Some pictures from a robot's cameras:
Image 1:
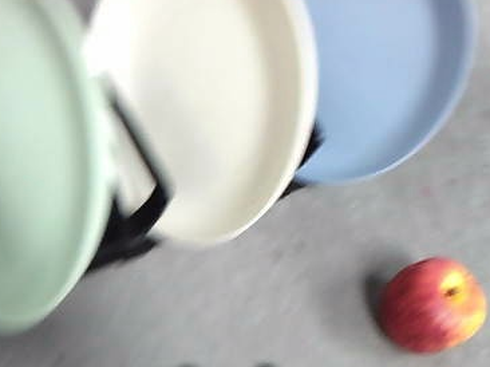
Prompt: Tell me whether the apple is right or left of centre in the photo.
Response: right

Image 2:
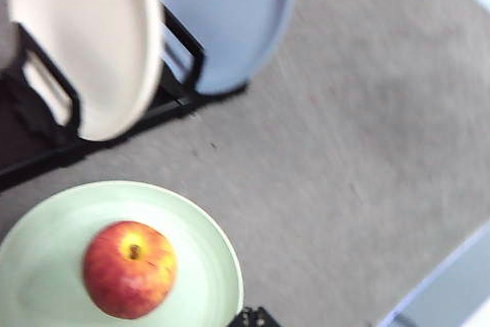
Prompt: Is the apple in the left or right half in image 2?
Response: left

